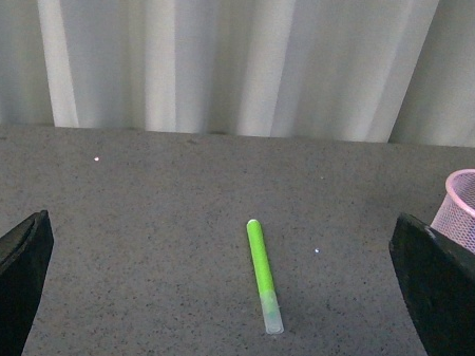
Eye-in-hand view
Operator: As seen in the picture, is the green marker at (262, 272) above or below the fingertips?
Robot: Below.
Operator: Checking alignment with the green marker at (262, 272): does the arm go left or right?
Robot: Right.
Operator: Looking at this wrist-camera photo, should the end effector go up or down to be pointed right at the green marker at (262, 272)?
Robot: Down.
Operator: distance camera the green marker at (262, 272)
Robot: ~41.2 cm.
